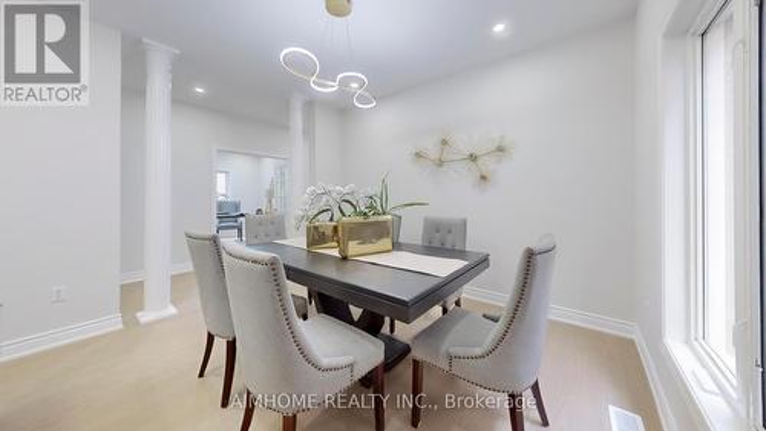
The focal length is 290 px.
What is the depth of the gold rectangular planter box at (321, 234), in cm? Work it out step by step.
Edges: (305, 235), (337, 235)
True span ≈ 22.2 cm
Span in pixels = 337 − 305 = 32 px
Distance = focal length × true span / span in pixels = 290 × 22.2 / 32 = 201.2 cm
